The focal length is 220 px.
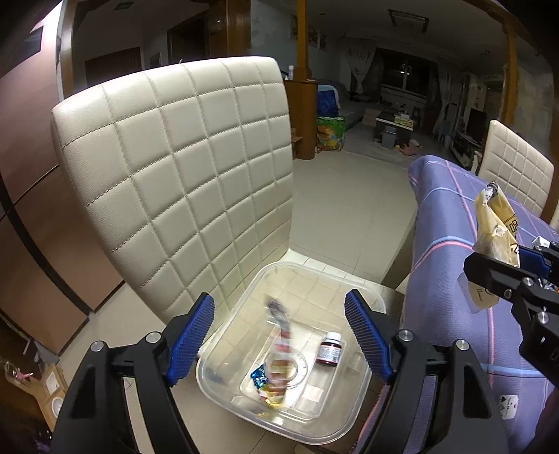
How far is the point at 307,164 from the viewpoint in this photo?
2129 millimetres

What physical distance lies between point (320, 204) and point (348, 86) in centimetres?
500.8

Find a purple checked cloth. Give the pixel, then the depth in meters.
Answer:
[451,251], 0.206 meters

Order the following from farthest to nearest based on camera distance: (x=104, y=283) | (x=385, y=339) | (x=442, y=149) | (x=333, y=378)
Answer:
(x=442, y=149) → (x=104, y=283) → (x=333, y=378) → (x=385, y=339)

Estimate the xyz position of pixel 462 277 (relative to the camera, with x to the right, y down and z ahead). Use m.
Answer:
(0.204, 0.045, 0.172)

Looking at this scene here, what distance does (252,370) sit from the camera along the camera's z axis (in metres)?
0.38

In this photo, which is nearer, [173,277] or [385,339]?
[385,339]

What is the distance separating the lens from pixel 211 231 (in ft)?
1.08

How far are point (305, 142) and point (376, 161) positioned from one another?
0.93 meters

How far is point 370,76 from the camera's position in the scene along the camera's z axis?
4074mm

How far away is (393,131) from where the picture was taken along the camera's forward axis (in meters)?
2.53

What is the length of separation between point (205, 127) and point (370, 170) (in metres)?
2.19

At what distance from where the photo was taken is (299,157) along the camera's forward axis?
7.339ft

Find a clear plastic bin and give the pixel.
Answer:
(353, 416)

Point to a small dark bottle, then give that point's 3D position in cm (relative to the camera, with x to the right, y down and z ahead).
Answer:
(328, 353), at (9.3, 21.9, 35.6)

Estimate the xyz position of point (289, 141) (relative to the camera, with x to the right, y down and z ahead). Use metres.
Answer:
(0.020, -0.194, 0.404)

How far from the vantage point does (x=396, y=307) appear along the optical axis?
479 millimetres

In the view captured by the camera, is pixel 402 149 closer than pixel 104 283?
No

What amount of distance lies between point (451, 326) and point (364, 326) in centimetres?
14.0

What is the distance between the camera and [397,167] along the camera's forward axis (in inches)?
87.22

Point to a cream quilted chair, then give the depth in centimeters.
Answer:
[182, 182], 25.6 centimeters
